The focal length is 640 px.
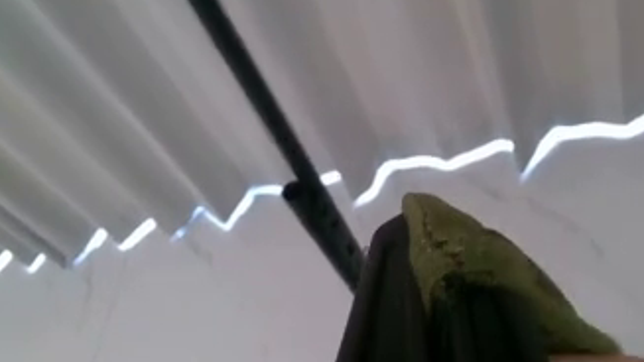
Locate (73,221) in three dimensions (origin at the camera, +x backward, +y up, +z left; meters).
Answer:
(-1.840, -0.118, 0.691)

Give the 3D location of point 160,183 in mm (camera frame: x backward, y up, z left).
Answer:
(-1694, -12, 412)

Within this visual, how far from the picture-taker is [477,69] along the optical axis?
1.347 m

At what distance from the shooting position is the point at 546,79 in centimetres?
135.9

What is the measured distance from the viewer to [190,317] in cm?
158.0

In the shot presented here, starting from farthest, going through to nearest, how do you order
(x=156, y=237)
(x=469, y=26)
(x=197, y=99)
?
(x=156, y=237)
(x=197, y=99)
(x=469, y=26)

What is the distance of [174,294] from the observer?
164.3cm

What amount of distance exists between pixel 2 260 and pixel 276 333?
1.009 meters

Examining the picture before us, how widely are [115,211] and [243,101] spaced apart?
56.8cm

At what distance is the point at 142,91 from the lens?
1477mm

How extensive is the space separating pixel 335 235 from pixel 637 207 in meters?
0.888

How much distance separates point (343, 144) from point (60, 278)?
3.041 feet

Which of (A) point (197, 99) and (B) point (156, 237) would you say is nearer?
(A) point (197, 99)

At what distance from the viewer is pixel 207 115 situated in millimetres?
1559

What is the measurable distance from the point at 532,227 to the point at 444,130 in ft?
1.010

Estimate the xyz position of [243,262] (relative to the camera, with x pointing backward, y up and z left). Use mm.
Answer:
(-1619, -209, 194)

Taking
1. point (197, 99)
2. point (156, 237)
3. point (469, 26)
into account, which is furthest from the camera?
point (156, 237)

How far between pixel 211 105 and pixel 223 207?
330mm

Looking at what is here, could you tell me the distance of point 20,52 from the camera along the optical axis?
1.392 metres

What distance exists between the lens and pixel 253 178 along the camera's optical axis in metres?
1.728

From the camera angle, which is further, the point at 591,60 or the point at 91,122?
the point at 91,122

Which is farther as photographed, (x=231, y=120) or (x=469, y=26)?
(x=231, y=120)

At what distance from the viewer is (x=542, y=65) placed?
1.333 meters
